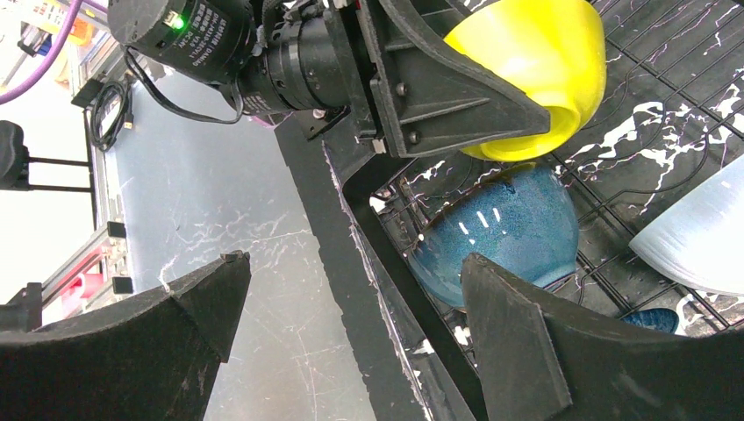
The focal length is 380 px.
Q1. Tell me whether the white bowl at (688,245) is left or right of the end effector. Answer in JSON.
A1. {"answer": "right"}

Q2. is the yellow bowl at (533,39) on the gripper's right side
Answer in JSON.
A2. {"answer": true}

Q3. How far does the TCP still need to travel forward to reach the level of the white bowl at (688,245) in cm? Answer in JSON.
A3. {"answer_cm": 2.6}

